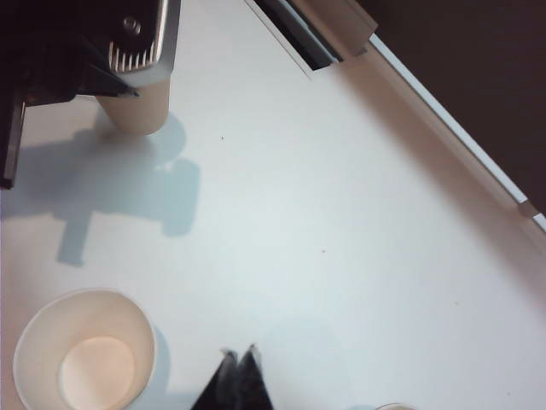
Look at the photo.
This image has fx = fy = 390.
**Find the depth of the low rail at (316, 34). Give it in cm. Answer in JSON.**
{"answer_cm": 57.5}

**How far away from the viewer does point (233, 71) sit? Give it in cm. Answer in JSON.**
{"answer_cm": 48.2}

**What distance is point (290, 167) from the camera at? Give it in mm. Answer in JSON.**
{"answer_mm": 437}

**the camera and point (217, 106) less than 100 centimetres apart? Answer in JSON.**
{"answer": true}

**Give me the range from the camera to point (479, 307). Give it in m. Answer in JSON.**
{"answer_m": 0.428}

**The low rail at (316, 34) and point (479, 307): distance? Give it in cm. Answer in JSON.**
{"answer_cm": 42.5}

